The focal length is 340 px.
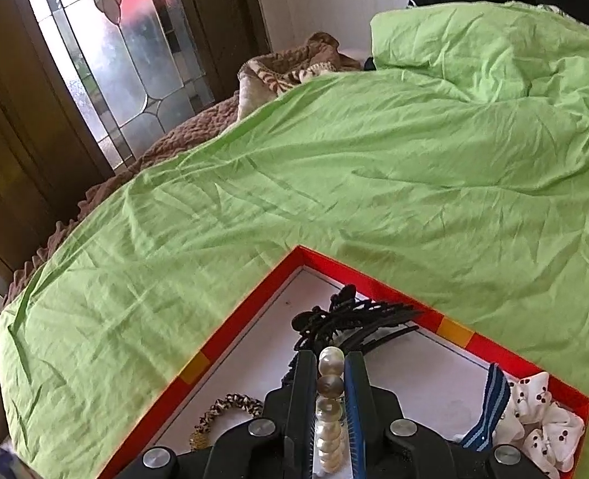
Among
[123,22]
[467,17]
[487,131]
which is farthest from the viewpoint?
[123,22]

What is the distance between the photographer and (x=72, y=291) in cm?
32.9

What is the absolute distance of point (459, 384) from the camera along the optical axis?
0.202 metres

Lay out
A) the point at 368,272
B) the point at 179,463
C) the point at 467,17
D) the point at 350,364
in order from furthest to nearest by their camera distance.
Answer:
the point at 467,17 > the point at 368,272 > the point at 350,364 > the point at 179,463

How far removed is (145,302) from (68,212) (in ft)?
2.136

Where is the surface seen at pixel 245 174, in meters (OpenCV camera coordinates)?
(-0.061, -0.080, 0.409)

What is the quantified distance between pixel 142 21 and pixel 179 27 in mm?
111

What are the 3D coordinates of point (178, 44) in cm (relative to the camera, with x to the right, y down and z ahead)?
(-32.3, -53.3, 77.6)

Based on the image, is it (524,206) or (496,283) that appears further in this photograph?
(524,206)

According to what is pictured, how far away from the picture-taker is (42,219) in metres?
0.687

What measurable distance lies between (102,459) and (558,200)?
0.513 meters

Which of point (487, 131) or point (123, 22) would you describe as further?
point (123, 22)

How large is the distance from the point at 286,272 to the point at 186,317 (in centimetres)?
9.6

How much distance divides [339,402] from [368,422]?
44 mm

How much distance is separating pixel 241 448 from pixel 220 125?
1.803 ft

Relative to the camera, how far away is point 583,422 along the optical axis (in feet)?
0.461

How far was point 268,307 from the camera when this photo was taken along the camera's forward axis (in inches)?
10.68

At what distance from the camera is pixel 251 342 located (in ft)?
0.830

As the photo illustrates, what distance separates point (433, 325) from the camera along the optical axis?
0.223 m

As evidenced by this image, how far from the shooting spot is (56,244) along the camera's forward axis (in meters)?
0.435

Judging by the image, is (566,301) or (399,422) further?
(566,301)

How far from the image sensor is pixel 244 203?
0.368 metres

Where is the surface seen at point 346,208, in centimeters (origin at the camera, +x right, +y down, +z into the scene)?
(5.1, -3.1, 33.5)
